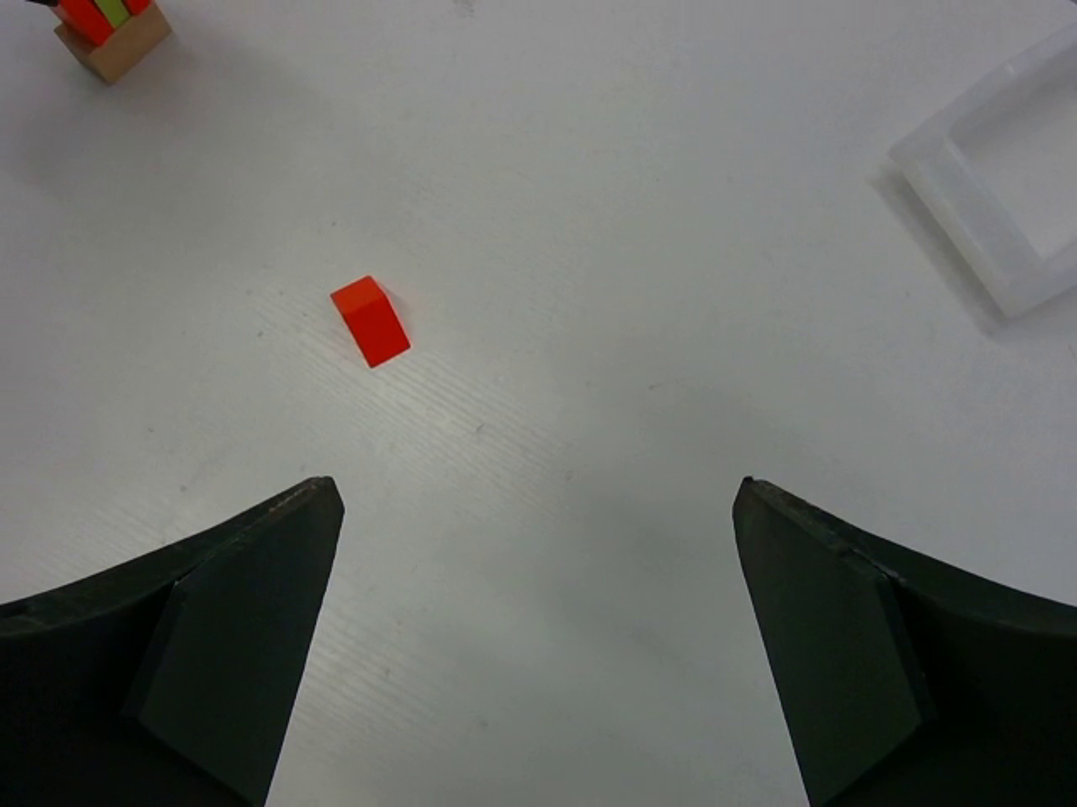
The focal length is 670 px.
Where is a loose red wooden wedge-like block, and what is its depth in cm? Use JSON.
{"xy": [369, 320], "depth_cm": 34.3}
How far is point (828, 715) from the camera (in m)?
0.100
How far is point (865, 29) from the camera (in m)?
0.434
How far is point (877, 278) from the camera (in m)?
0.396
